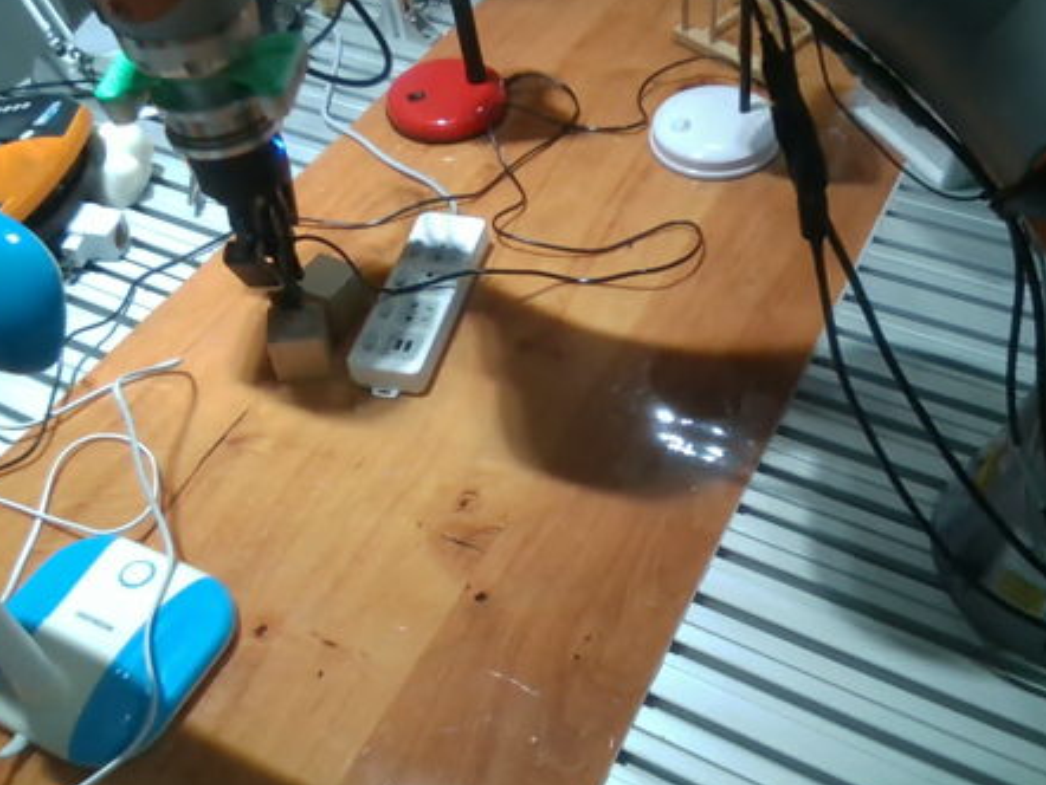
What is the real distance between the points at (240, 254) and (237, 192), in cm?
4.9
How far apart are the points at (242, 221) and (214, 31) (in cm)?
17.2
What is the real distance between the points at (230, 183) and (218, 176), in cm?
1.0
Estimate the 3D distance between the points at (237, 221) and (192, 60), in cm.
15.3
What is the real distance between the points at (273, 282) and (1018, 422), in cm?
59.6
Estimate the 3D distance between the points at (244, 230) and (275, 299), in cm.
8.9
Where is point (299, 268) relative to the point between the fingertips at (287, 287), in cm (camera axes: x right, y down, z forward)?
0.9, -1.8, 0.7
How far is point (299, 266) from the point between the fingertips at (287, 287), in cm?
2.2
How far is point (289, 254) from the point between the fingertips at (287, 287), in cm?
3.0
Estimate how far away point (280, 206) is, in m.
0.93
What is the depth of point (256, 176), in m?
0.86
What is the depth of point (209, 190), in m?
0.86
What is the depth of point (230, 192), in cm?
86.0
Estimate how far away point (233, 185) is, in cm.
85.5
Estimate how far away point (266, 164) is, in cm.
85.7
